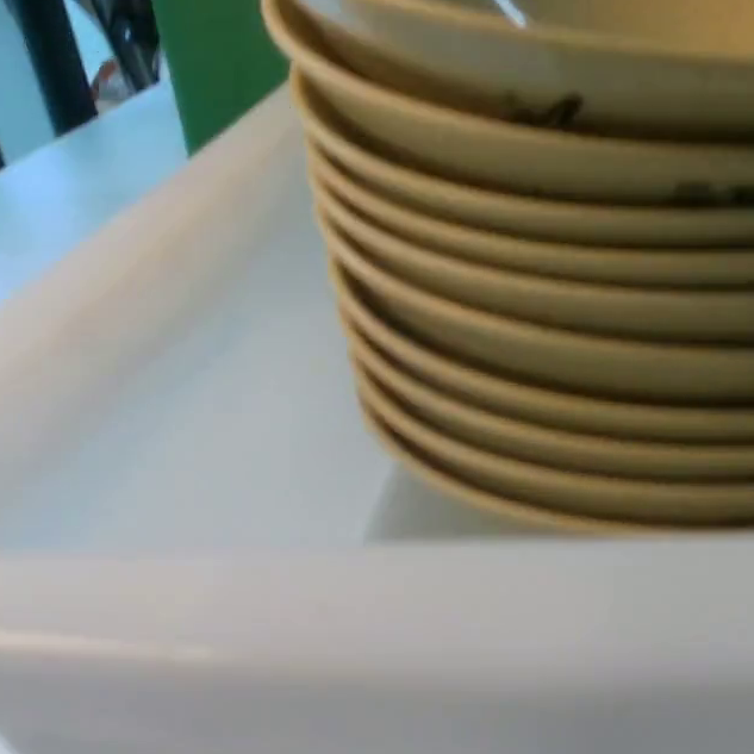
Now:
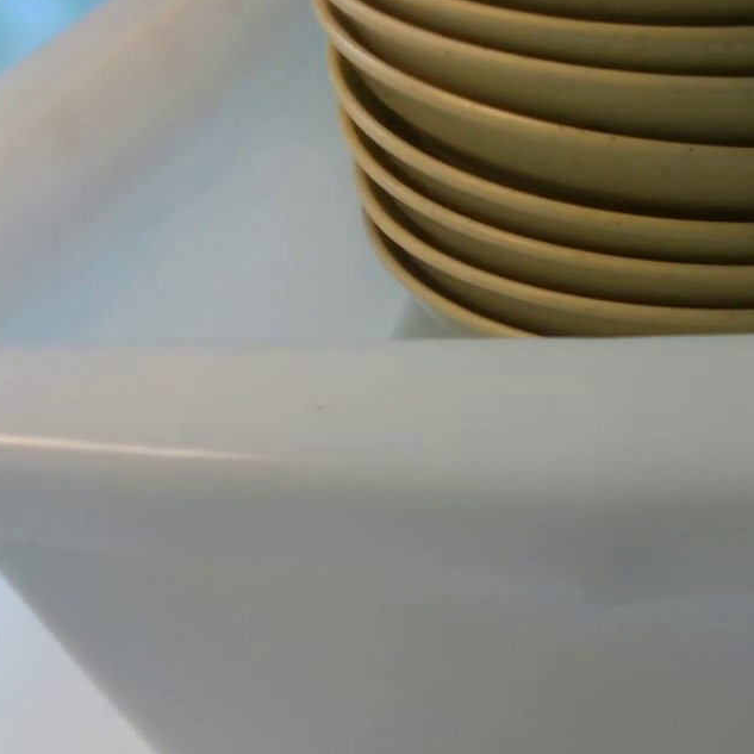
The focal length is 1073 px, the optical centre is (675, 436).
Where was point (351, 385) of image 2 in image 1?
[354, 598]
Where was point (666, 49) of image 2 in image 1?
[642, 267]
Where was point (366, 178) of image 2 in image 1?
[365, 361]
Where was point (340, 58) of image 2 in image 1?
[344, 257]
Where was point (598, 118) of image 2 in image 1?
[581, 322]
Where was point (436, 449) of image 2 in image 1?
[430, 662]
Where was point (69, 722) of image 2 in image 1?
out of view
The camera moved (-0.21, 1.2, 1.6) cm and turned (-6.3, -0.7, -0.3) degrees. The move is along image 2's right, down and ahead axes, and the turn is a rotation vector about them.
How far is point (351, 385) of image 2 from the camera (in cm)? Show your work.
Match in image 1: (354, 598)
Lens distortion: small
With the camera's turn undone = (354, 598) rotated by (6.3, 0.7, 0.3) degrees = (371, 477)
Disparity in y = 477 - 385 = 92 px
Pixels from centre = 477 - 436 = 41 px
Depth = (focal length × move down - pixels from centre × move ahead) / disparity = (1073 × 1.2 - 41 × 1.6) / 92 = (1287.6 - 65.6) / 92 = 1222 / 92 = 13.3 cm
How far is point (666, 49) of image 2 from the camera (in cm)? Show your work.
Match in image 1: (642, 267)
Lens distortion: small
With the camera's turn undone = (642, 267) rotated by (6.3, 0.7, 0.3) degrees = (656, 143)
Disparity in y = 143 - 49 = 94 px
Pixels from centre = 143 - 436 = -293 px
Depth = (focal length × move down - pixels from centre × move ahead) / disparity = (1073 × 1.2 - (-293) × 1.6) / 94 = (1287.6 - (-468.8)) / 94 = 1756.4 / 94 = 18.7 cm
